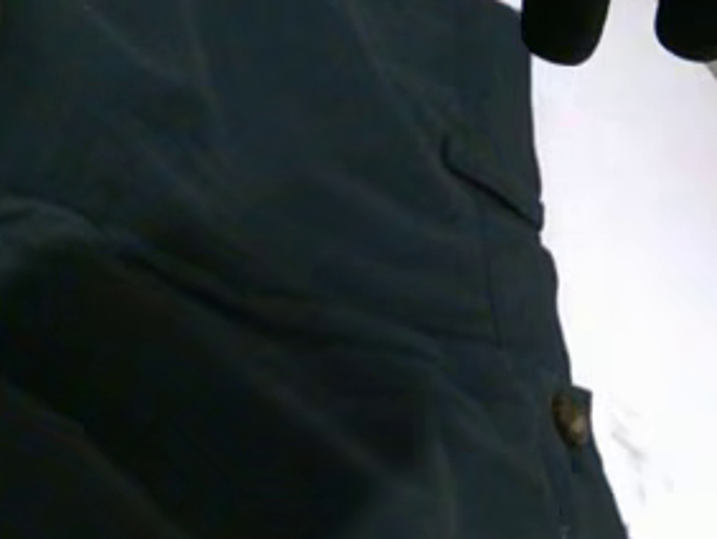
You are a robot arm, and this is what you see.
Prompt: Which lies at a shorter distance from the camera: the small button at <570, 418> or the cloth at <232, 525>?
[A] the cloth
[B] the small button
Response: A

